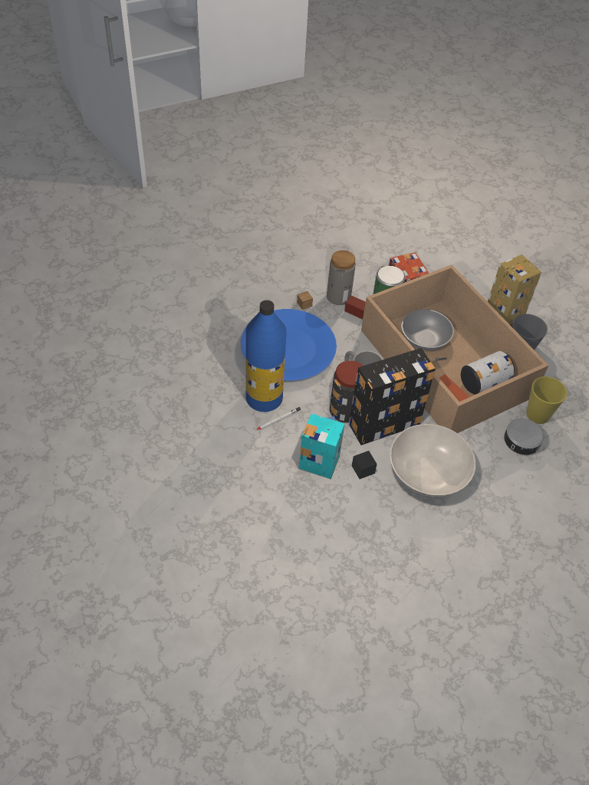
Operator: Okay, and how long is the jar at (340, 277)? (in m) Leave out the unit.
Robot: 0.15
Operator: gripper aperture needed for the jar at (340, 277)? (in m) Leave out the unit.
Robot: 0.06
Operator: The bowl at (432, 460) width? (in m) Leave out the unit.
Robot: 0.19
